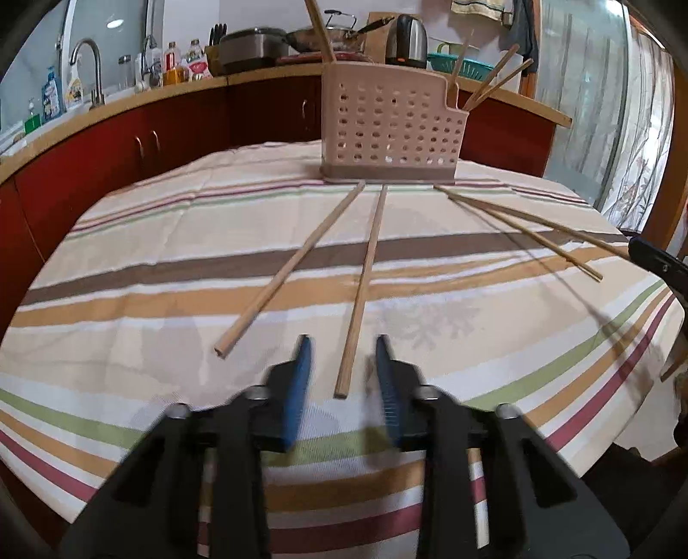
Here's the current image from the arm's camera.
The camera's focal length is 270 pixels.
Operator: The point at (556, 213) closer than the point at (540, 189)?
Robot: yes
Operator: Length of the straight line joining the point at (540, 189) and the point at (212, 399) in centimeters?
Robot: 57.1 centimetres
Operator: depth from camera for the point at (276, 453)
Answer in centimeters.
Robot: 9.4 centimetres
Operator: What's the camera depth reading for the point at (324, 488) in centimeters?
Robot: 8.4 centimetres
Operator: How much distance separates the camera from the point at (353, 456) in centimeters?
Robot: 9.5 centimetres
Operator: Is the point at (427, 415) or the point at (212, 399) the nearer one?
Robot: the point at (427, 415)
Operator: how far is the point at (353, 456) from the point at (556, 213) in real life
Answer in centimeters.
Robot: 42.4 centimetres
